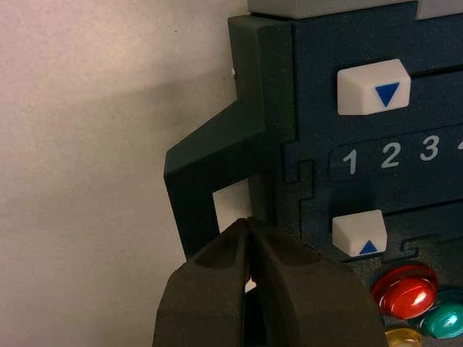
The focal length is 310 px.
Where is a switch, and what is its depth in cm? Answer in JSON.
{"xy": [374, 84], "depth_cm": 9.2}
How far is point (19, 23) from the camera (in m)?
0.147
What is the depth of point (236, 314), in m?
0.069
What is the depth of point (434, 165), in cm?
12.3
